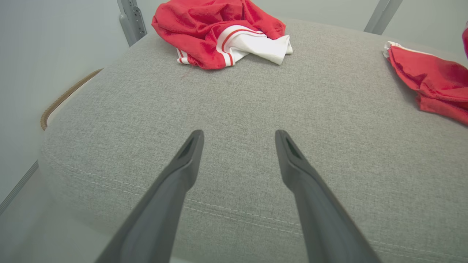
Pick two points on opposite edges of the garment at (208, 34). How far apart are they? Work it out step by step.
True size ≈ 20.7 cm
Edges: (158, 34), (284, 34)
Size in pixels = 284 - 158 = 126 px
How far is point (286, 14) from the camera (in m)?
0.690
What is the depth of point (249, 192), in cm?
17.3
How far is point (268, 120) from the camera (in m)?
0.209
